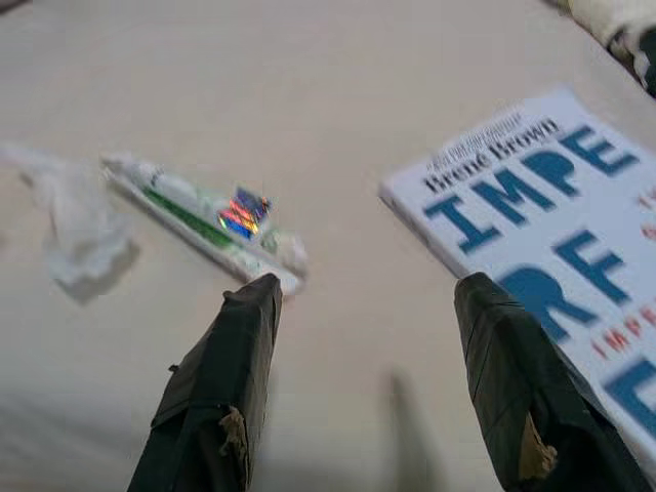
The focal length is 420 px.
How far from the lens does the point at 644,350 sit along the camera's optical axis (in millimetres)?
170

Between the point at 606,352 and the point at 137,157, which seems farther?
the point at 137,157

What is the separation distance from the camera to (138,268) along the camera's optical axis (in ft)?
0.705

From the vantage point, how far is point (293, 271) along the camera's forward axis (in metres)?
0.215

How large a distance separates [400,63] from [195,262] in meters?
0.302

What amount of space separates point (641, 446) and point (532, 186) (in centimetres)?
14.0

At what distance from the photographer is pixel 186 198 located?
0.235m

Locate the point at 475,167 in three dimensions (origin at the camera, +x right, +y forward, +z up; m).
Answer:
(0.090, 0.254, 0.048)

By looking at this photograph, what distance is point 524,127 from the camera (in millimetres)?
266

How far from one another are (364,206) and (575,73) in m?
0.293

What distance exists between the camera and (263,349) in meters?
0.084

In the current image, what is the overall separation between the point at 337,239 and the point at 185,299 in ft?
0.285

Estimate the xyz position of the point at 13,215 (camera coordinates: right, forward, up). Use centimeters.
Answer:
(-18.1, 23.6, 1.7)

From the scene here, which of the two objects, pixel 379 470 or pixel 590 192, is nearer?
pixel 379 470

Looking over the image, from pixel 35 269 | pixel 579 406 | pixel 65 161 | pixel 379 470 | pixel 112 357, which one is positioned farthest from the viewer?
pixel 65 161

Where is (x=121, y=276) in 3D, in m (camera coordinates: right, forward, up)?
(-0.106, 0.210, -0.016)

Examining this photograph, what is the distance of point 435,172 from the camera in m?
0.256

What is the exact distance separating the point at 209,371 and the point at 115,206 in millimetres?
211

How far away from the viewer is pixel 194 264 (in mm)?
219

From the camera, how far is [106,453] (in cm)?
17.7

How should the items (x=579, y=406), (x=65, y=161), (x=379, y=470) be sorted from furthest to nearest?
(x=65, y=161) → (x=379, y=470) → (x=579, y=406)

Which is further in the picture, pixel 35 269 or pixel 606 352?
pixel 35 269

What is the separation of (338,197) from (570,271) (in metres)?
0.132
